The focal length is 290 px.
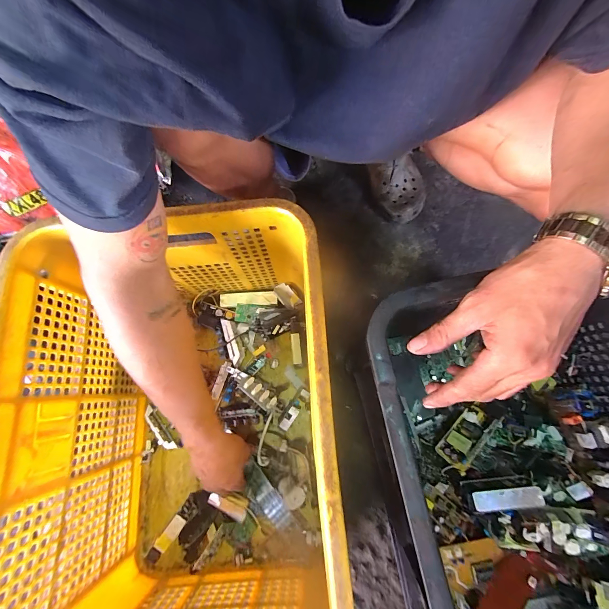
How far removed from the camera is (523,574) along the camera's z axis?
37.1cm

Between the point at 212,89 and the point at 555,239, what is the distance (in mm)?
244

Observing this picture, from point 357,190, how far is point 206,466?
2.047 ft

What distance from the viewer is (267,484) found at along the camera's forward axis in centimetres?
50.1

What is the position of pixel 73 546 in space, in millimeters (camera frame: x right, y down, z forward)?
(-292, 306, 370)

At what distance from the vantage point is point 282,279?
0.543 metres

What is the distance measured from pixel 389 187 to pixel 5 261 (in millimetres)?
623

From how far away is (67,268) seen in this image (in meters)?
0.393

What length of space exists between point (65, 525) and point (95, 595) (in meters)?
0.128

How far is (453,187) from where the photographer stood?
662 mm

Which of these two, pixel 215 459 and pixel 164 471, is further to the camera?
pixel 164 471

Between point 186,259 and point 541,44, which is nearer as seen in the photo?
point 541,44

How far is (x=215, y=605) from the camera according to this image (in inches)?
15.75

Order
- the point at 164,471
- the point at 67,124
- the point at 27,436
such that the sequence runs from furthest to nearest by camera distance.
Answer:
the point at 164,471 → the point at 27,436 → the point at 67,124

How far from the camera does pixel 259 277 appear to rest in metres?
0.523

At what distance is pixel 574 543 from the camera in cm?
34.9

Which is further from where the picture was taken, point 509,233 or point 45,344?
point 509,233

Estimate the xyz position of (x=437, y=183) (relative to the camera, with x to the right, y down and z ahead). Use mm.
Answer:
(306, -281, 675)

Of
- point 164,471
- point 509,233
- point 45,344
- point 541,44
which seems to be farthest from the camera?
point 509,233

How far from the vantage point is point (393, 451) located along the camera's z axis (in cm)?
27.4

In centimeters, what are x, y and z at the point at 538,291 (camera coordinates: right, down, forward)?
(15.7, -0.9, 19.7)

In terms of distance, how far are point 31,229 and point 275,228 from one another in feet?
0.922

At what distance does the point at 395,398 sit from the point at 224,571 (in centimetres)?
44.3
